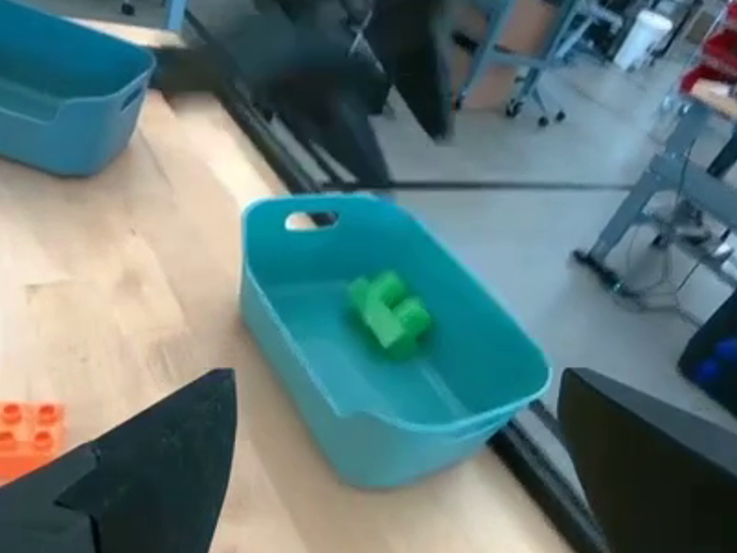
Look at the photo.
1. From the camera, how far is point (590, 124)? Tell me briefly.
In camera coordinates, point (590, 124) has a depth of 4376 mm.
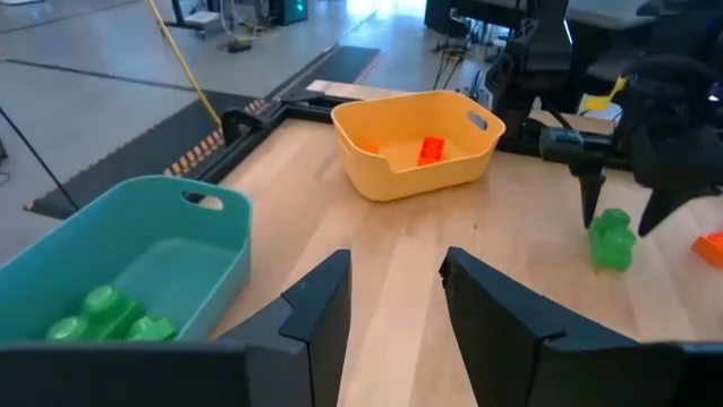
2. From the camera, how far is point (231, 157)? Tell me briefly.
In camera coordinates, point (231, 157) has a depth of 511 mm.
